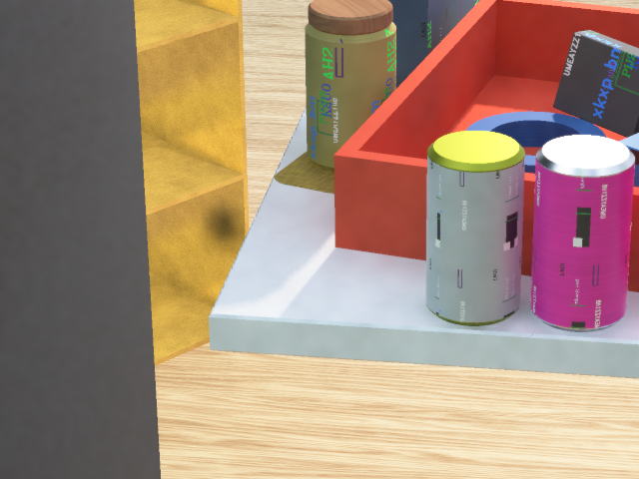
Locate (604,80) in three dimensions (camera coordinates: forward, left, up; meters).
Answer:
(1.588, -0.233, 0.130)

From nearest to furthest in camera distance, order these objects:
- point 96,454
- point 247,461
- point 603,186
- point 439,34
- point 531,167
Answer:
1. point 603,186
2. point 531,167
3. point 439,34
4. point 96,454
5. point 247,461

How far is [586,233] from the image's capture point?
1290 mm

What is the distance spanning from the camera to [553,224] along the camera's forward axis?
51.08 inches

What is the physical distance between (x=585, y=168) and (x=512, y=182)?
0.05 metres

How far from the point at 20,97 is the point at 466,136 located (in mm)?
427

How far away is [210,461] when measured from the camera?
244.6 cm

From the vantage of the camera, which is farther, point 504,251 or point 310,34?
point 310,34

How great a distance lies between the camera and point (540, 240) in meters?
1.31

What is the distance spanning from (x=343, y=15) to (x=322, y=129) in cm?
9.7

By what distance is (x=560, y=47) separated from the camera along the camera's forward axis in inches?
68.53

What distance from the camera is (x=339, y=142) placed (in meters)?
1.56

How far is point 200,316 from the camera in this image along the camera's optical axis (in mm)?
2788

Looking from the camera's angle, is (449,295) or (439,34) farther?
(439,34)

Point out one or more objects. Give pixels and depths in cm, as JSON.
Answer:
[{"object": "can", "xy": [581, 233], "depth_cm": 129.1}]

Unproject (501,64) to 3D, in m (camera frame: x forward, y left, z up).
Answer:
(1.768, -0.166, 0.160)

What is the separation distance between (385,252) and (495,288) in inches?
5.47

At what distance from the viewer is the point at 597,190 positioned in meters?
1.28
